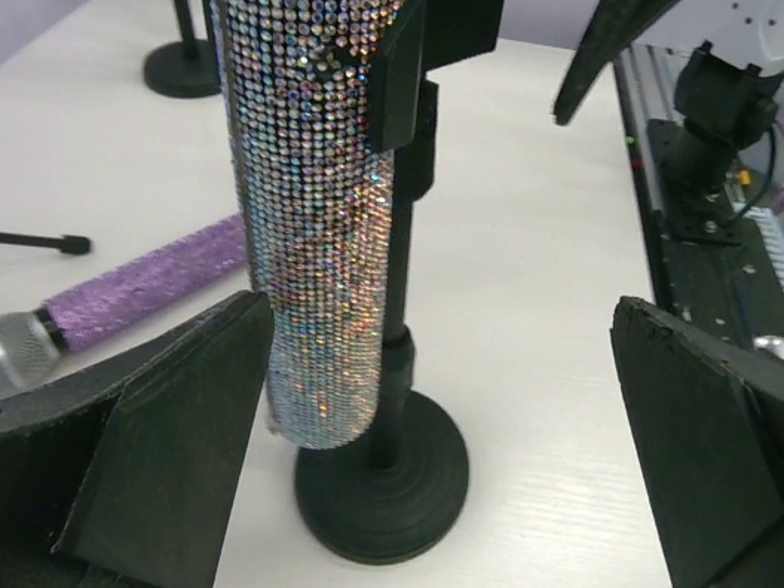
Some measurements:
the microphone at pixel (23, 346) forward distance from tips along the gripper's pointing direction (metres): 0.096
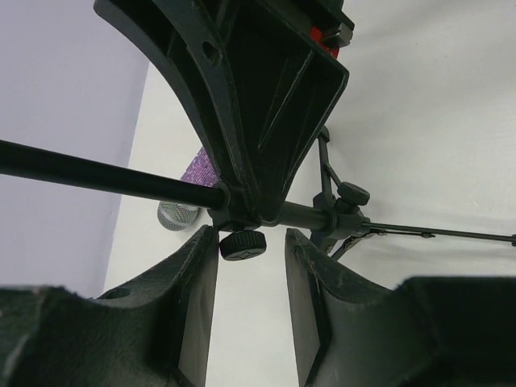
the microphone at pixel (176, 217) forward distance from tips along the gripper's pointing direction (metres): 0.153
